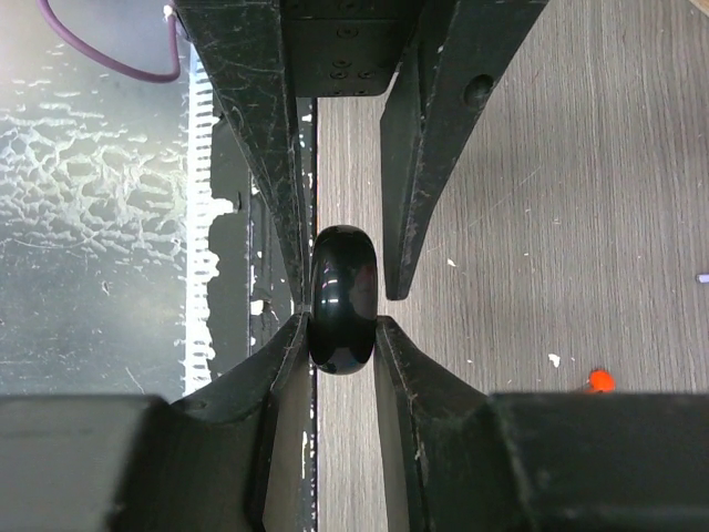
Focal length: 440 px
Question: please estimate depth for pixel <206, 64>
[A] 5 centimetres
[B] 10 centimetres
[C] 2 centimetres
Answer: B

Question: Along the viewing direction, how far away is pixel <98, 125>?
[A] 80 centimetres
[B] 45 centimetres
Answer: B

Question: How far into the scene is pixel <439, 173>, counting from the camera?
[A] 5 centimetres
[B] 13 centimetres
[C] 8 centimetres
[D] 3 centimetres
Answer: B

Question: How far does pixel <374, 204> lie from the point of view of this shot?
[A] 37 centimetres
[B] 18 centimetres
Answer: A

